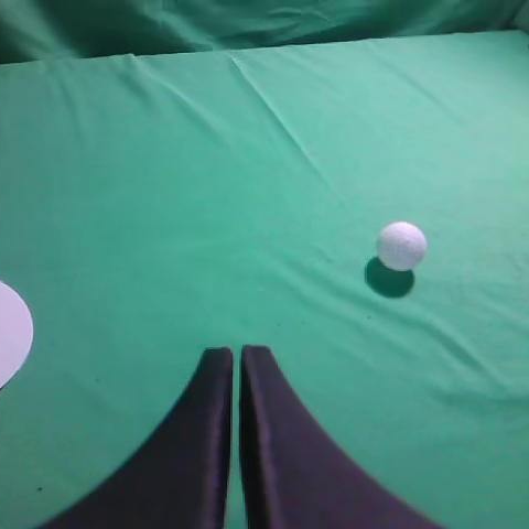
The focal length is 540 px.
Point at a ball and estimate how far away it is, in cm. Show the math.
Position in the image: (402, 245)
Opposite edges: (402, 222), (402, 270)
Size in pixels = 270 - 222 = 48 px
Actual size ~ 4.0 cm
Distance from the camera = focal length * actual size / size in pixels = 540 * 4.0 / 48 = 45.0 cm
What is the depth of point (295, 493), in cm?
6.8
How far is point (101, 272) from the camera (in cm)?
42.6
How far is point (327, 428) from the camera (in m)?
0.347
